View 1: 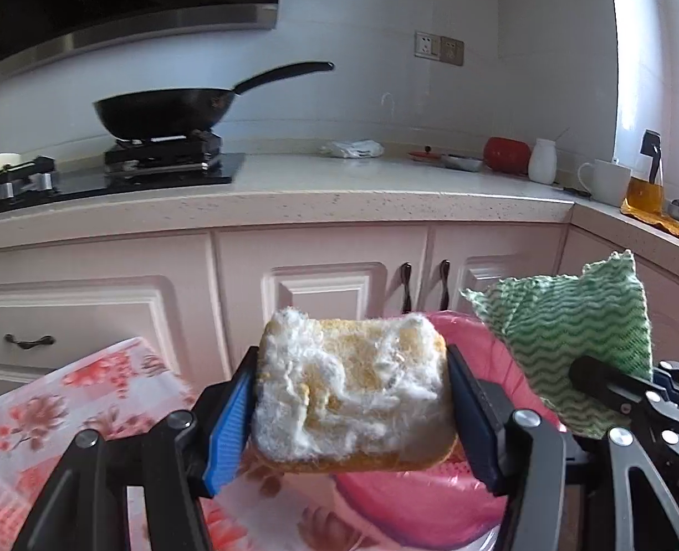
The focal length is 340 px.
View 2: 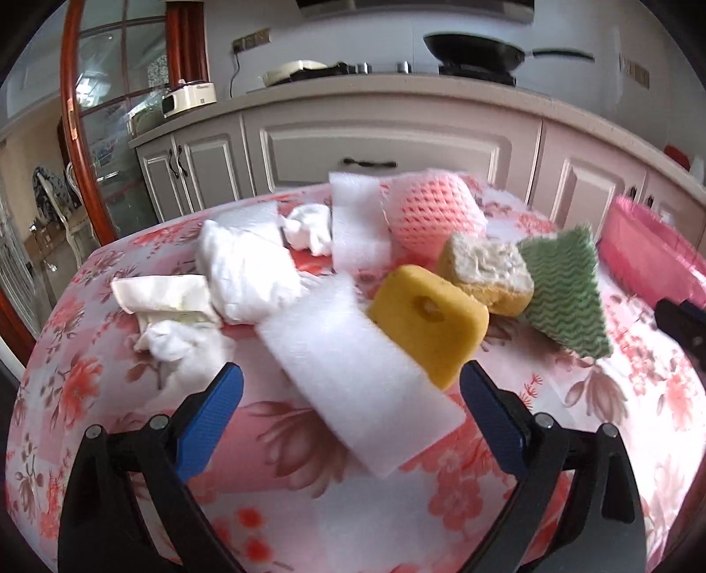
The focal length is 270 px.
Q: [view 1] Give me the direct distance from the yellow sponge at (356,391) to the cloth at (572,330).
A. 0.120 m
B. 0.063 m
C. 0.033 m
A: A. 0.120 m
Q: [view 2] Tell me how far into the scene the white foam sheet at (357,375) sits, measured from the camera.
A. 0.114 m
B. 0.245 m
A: A. 0.114 m
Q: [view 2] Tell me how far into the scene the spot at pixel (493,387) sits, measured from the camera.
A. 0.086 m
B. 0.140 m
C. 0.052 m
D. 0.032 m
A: A. 0.086 m
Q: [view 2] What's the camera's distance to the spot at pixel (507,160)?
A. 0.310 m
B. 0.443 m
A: B. 0.443 m
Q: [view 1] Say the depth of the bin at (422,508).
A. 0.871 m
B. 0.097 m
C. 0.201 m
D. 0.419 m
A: C. 0.201 m
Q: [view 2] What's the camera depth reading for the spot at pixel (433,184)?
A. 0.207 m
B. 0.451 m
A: A. 0.207 m
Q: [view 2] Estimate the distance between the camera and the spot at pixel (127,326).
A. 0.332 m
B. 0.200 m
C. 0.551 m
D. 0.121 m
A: B. 0.200 m
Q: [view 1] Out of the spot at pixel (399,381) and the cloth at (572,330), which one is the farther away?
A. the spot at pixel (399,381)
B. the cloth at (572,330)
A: B. the cloth at (572,330)
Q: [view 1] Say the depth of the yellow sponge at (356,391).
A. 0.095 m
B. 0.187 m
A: A. 0.095 m
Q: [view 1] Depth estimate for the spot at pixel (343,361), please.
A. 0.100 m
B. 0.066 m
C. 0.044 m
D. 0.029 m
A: A. 0.100 m
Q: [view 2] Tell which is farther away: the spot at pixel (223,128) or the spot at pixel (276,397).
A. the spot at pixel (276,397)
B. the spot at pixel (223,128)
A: B. the spot at pixel (223,128)
